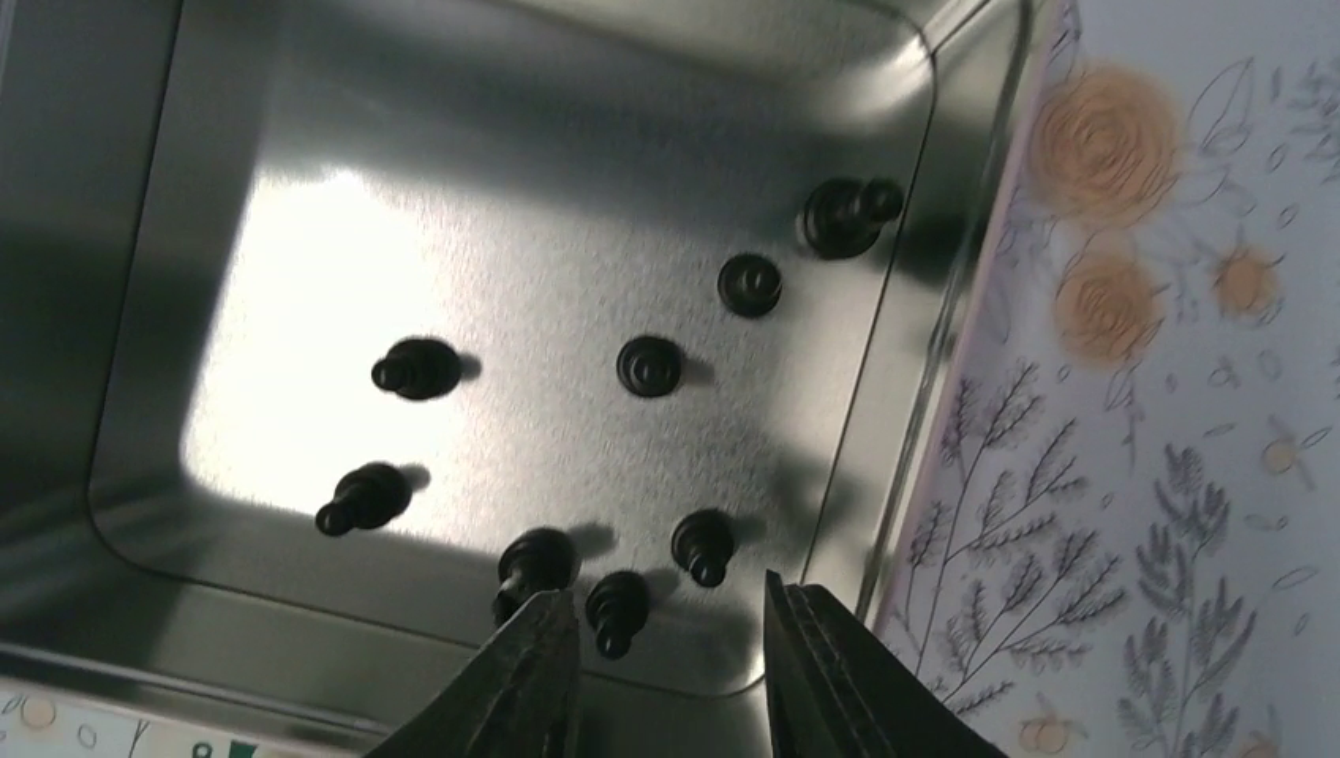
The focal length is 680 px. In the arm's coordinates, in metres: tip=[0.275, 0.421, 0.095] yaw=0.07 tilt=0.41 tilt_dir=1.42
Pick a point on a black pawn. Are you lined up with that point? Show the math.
Black pawn: pixel (700, 544)
Where the gripper would land: (662, 504)
Offset right in the image ≈ 0.008 m
Offset up in the image ≈ -0.010 m
Image right, in the arm's axes = (cos(yaw), sin(yaw)) = (cos(0.07), sin(0.07)) = (0.998, 0.070)
Image up, in the arm's axes = (-sin(yaw), cos(yaw)) = (-0.070, 0.998)
Move = offset right × image right + offset up × image up = 0.008 × (0.998, 0.070) + (-0.010) × (-0.070, 0.998) = (0.009, -0.009) m
Goal = tip + move = (0.275, 0.421) + (0.009, -0.009) = (0.284, 0.412) m
Length of the move = √(0.009² + (-0.009)²) = 0.013 m
Lined up (within 0.02 m)? 0.013 < 0.02, so yes
